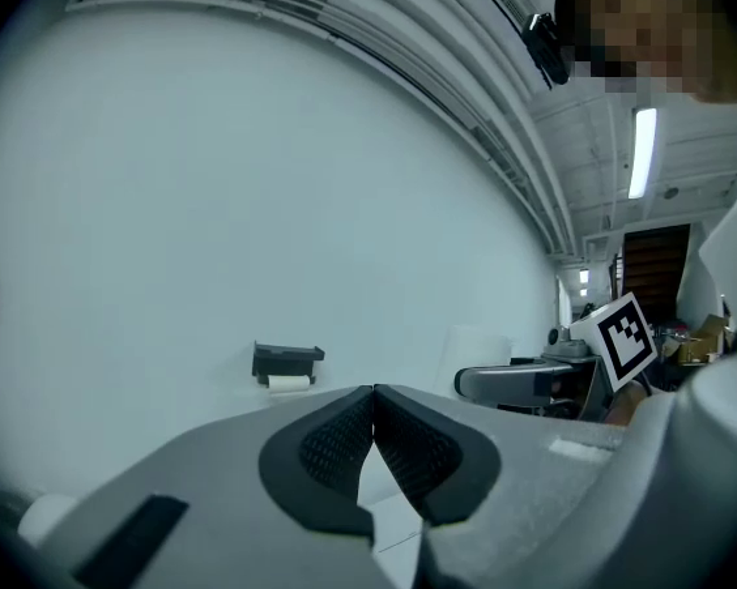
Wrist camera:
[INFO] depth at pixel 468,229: 115.1 cm
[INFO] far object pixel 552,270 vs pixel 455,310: pixel 552,270
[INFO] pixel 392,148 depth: 83.3 cm
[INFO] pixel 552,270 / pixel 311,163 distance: 453.7 cm
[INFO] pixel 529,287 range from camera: 189.9 cm
